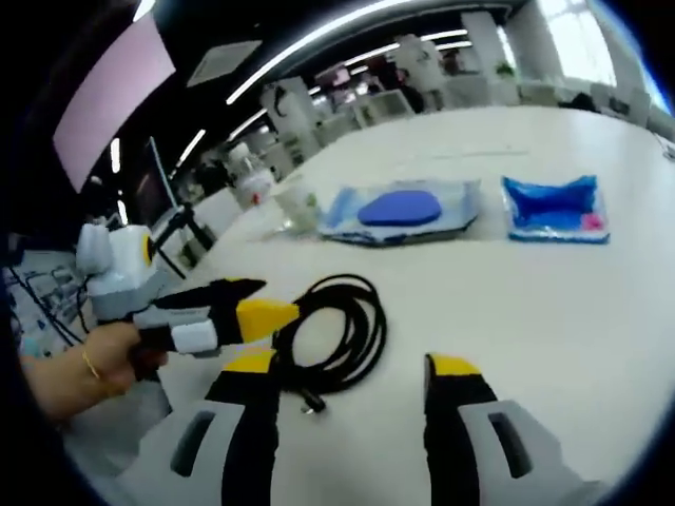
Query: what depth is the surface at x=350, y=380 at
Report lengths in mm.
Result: 144 millimetres.
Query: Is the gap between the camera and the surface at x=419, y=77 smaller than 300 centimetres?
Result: Yes.
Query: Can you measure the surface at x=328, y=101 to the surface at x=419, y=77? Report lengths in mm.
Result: 1762 millimetres.
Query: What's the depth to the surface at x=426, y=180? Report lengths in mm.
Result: 296 millimetres.
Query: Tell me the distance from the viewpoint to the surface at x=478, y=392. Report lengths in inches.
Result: 2.5 inches.
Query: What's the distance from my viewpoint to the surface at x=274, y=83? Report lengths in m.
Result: 4.113 metres.
